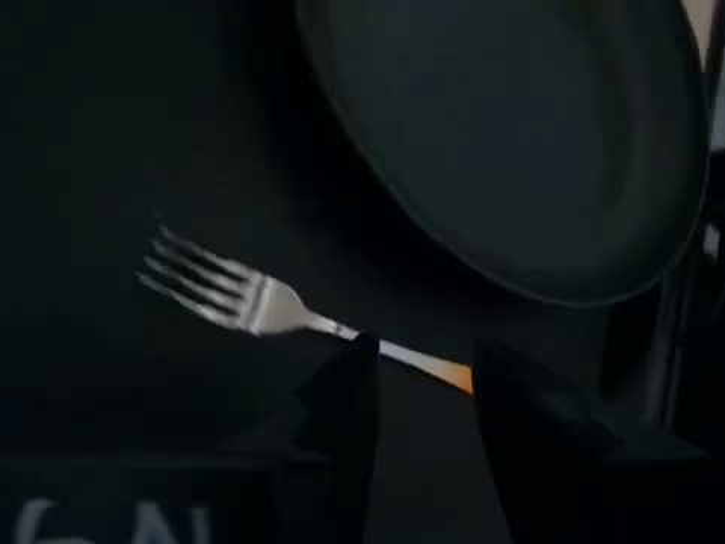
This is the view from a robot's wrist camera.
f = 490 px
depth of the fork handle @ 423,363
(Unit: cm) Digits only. 20.0
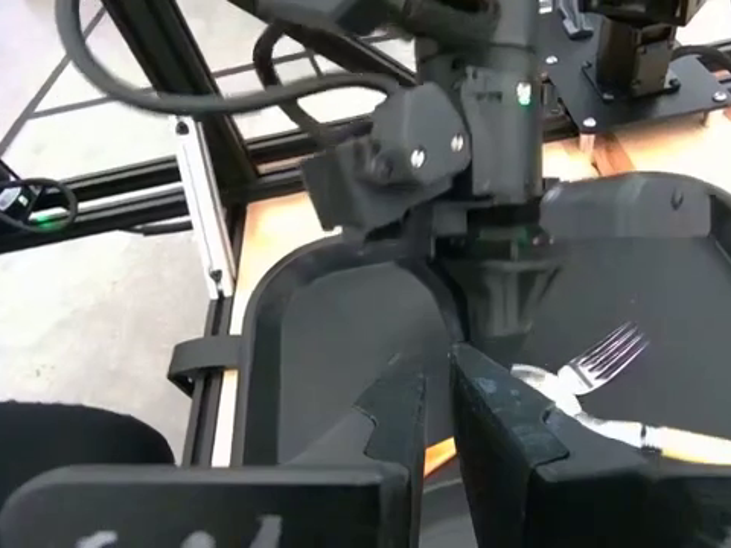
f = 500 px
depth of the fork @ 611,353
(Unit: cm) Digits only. 29.8
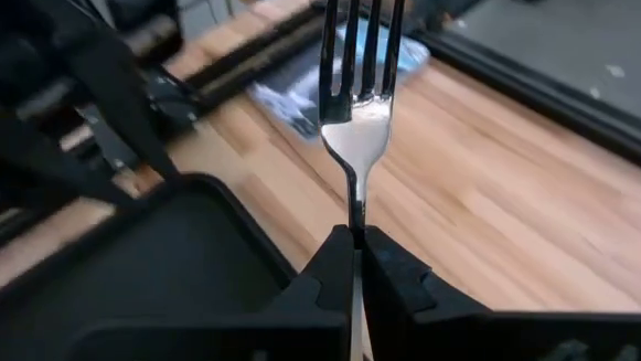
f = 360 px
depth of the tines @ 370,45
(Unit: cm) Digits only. 11.2
